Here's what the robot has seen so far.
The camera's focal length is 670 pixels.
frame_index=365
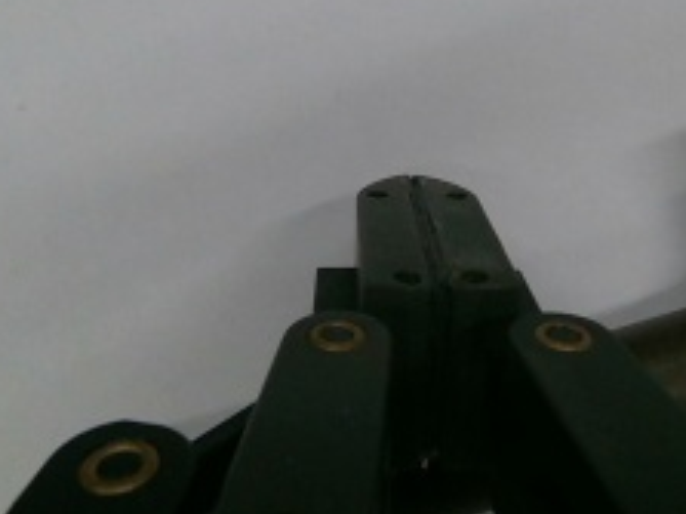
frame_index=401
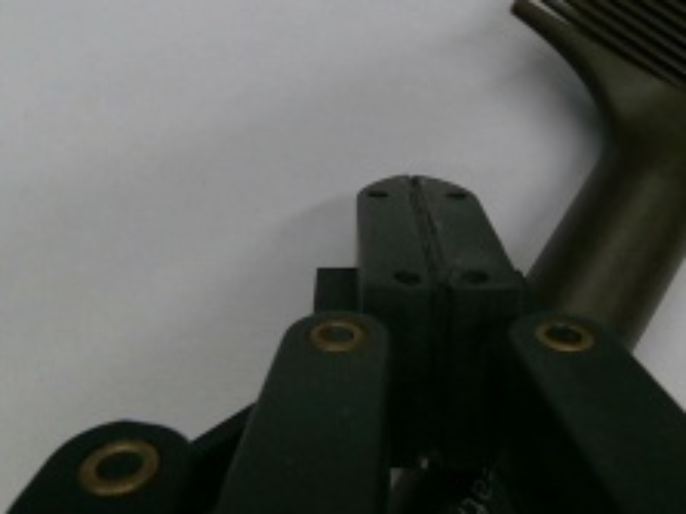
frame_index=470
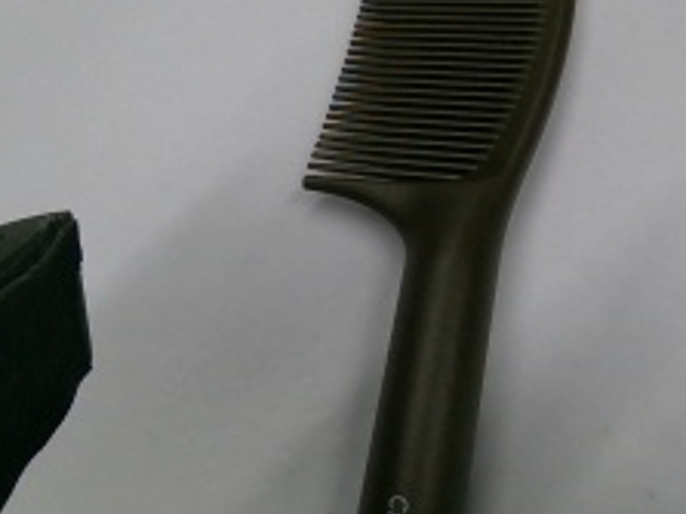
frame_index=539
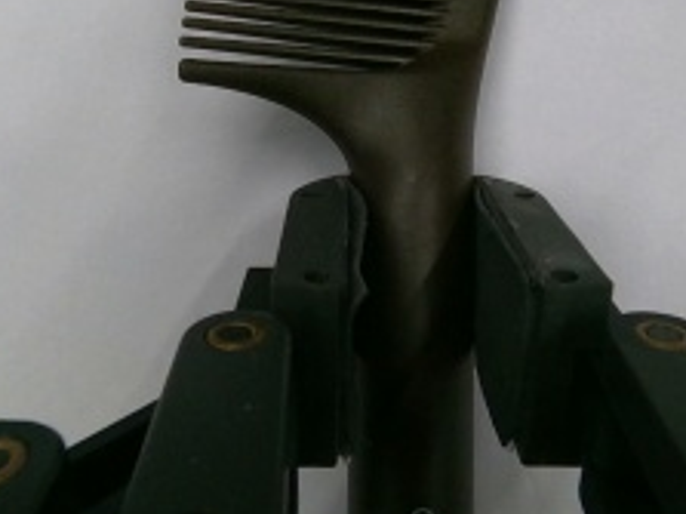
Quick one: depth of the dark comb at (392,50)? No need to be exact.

roughly 9 cm

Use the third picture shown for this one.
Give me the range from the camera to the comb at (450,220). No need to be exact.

roughly 13 cm

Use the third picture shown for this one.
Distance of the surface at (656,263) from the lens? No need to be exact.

roughly 13 cm

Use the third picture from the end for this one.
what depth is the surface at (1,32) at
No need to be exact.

roughly 12 cm

